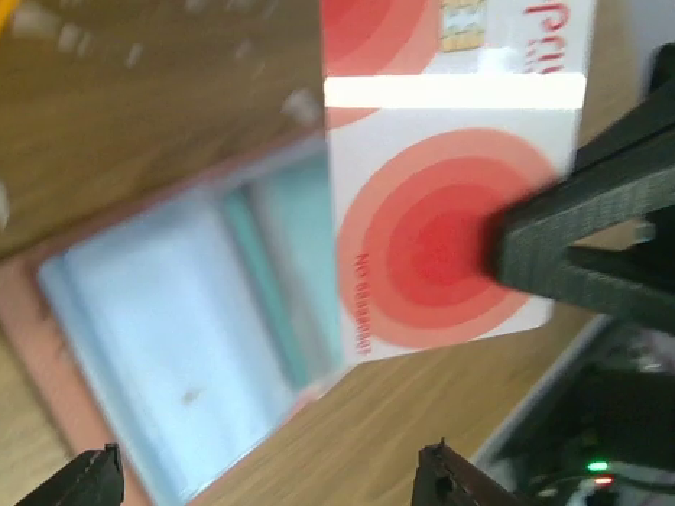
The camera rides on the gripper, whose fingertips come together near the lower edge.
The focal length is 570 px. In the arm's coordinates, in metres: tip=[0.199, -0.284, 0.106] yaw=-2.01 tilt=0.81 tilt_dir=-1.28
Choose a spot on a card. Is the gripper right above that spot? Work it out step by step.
Card: pixel (456, 54)
Spot straight below the gripper: (63, 409)
Gap right in the image ~ 0.036 m
Gap up in the image ~ 0.079 m
Image right, in the arm's axes = (cos(yaw), sin(yaw)) = (cos(-2.01), sin(-2.01)) = (-0.425, -0.905)
Image up, in the arm's axes = (-sin(yaw), cos(yaw)) = (0.905, -0.425)
Move = gap right * image right + gap up * image up = 0.036 * (-0.425, -0.905) + 0.079 * (0.905, -0.425) = (0.056, -0.066) m
Target = tip + move = (0.199, -0.284) + (0.056, -0.066) = (0.255, -0.350) m
Distance to move = sqrt(0.056**2 + (-0.066)**2) = 0.087 m
Lined up (within 0.02 m)? 0.087 >= 0.02, so no
